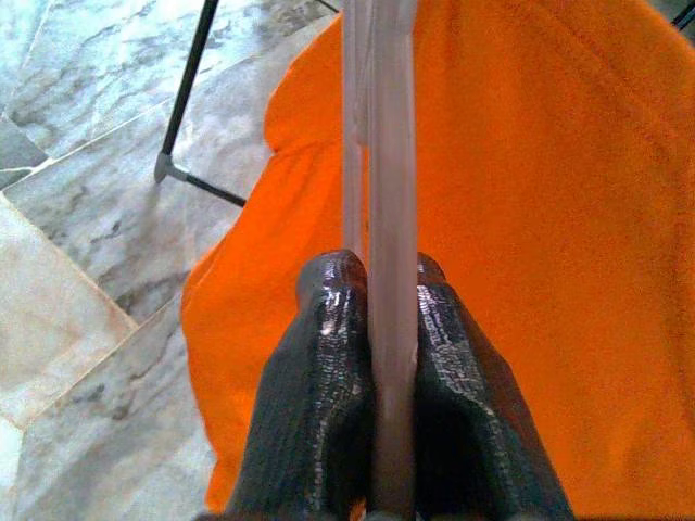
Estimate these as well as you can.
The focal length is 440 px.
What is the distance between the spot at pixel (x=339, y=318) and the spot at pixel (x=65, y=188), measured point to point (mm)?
862 millimeters

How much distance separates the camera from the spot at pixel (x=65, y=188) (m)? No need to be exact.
0.76 meters

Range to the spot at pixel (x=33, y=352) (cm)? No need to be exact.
67 centimeters

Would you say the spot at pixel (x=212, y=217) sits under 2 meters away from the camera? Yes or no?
yes

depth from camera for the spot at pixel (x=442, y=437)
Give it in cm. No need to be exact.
6 centimeters

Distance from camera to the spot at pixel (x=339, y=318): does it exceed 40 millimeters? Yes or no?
yes

